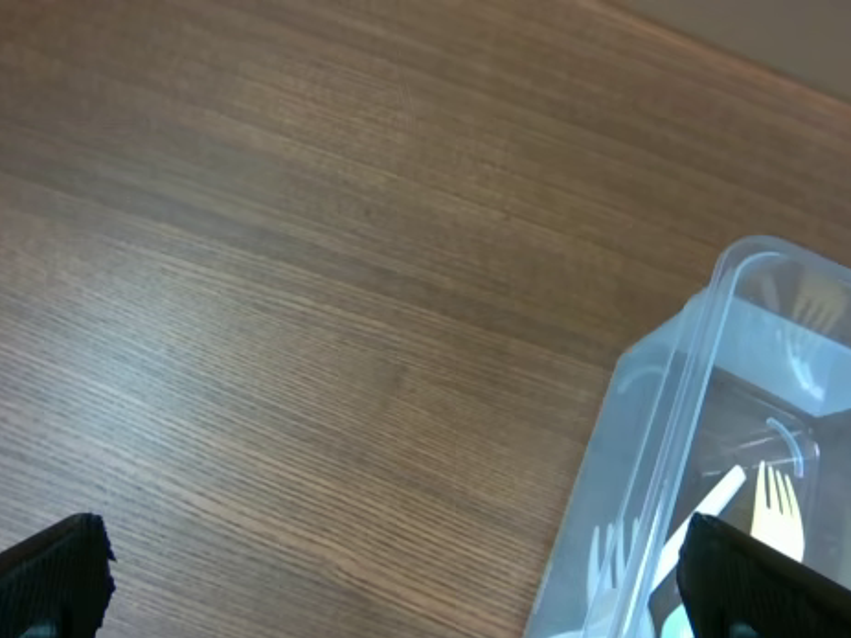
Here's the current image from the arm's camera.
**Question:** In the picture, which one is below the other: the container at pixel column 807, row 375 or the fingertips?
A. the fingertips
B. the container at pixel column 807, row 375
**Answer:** A

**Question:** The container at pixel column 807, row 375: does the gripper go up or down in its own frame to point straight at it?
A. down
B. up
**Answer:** A

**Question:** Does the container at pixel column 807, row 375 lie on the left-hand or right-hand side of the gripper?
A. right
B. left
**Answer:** A

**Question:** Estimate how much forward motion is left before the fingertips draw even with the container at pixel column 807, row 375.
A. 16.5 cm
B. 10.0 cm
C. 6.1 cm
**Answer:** A

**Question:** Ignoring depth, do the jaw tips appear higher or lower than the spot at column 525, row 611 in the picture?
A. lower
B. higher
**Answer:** B

